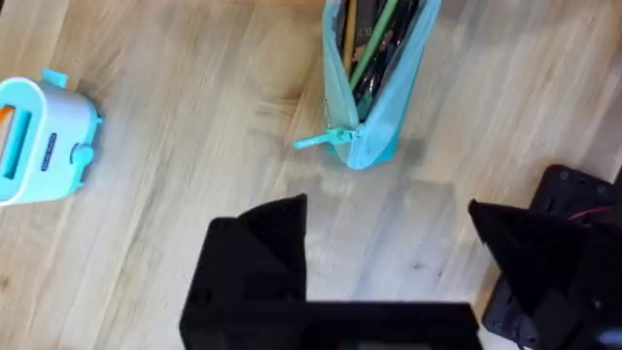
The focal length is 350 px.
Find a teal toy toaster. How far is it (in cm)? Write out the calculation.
Location: (51, 120)
Endpoints: (51, 71), (51, 199)
Size in pixels = 199 - 71 = 128 px
Physical size ~ 15.0 cm
Depth = focal length * physical size / size in pixels = 350 * 15.0 / 128 = 41.0 cm
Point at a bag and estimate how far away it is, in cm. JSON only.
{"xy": [362, 141], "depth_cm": 34.9}
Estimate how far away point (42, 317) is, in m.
0.477
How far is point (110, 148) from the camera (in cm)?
45.0
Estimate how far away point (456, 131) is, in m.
0.403
